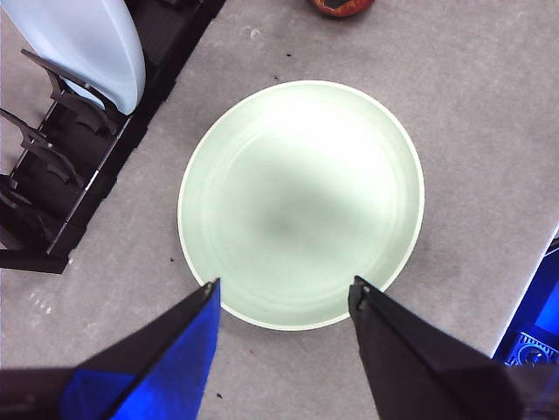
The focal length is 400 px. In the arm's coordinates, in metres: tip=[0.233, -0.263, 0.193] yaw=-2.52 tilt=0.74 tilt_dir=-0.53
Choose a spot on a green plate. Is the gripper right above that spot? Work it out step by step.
Green plate: at (301, 194)
Where the gripper would land: (371, 315)
Gap right in the image ≈ -0.050 m
Gap up in the image ≈ 0.100 m
Image right, in the arm's axes = (cos(yaw), sin(yaw)) = (cos(-2.52), sin(-2.52)) = (-0.813, -0.582)
Image up, in the arm's axes = (-sin(yaw), cos(yaw)) = (0.582, -0.813)
Move = gap right × image right + gap up × image up = -0.050 × (-0.813, -0.582) + 0.100 × (0.582, -0.813) = (0.099, -0.052) m
Goal = tip + move = (0.233, -0.263) + (0.099, -0.052) = (0.332, -0.315) m
Length of the move = √(0.099² + (-0.052)²) = 0.112 m
Lined up (within 0.02 m)? 0.112 ≥ 0.02, so no
